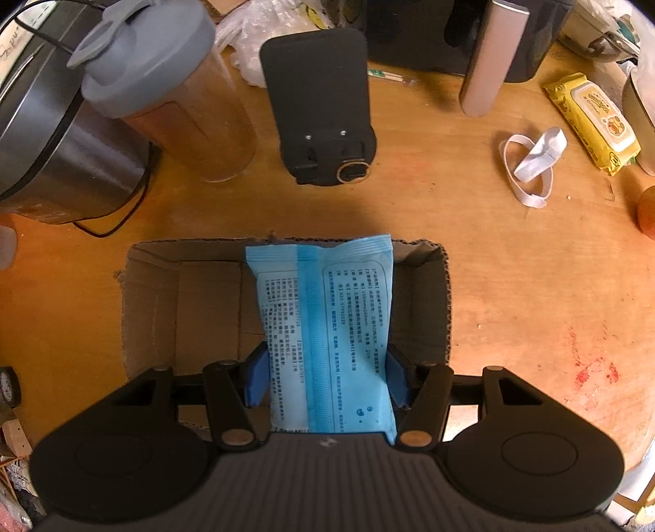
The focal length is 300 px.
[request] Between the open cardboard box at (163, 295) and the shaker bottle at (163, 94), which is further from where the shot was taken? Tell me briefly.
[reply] Looks like the open cardboard box.
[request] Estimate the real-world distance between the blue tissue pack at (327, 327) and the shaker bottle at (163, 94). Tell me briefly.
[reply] They're about 15.0 cm apart.
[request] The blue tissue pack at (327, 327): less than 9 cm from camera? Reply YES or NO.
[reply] NO
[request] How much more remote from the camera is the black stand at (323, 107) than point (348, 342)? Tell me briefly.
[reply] 5.3 cm, approximately.
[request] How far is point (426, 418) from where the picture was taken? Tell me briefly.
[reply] Maybe 6.3 cm.
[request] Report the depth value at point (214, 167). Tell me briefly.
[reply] Point (214, 167) sits about 23.3 cm away.
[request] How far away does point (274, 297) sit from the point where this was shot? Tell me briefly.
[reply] Roughly 13.1 cm from the viewpoint.
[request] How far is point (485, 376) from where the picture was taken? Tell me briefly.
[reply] Approximately 7.9 cm.
